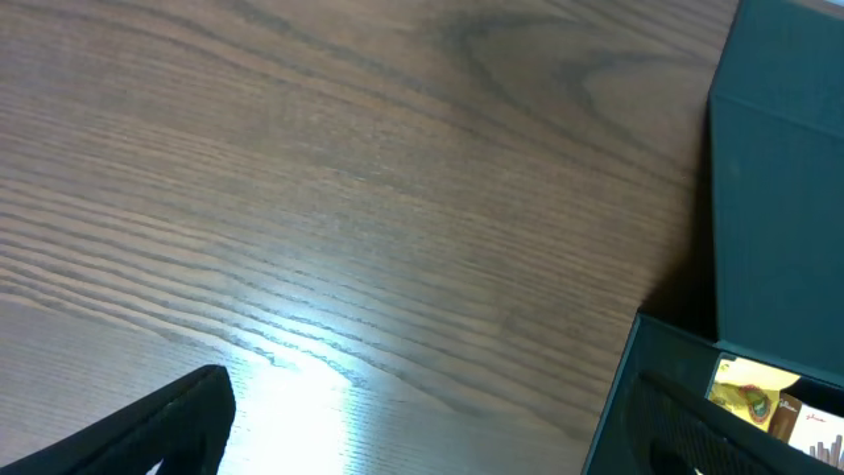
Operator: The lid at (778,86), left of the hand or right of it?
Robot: right
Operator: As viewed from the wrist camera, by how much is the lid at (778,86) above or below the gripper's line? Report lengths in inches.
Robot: 1.4 up
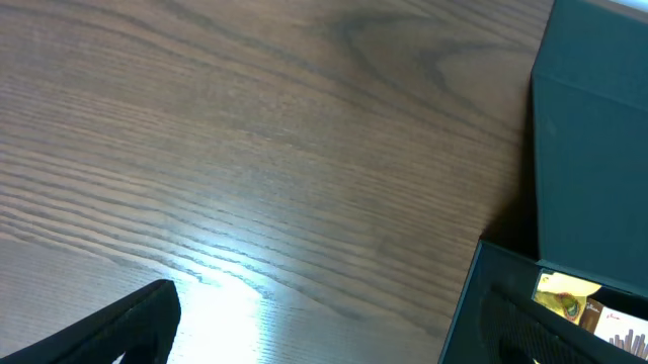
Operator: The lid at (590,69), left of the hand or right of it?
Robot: right
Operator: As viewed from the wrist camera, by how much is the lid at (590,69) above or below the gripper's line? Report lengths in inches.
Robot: 1.3 up
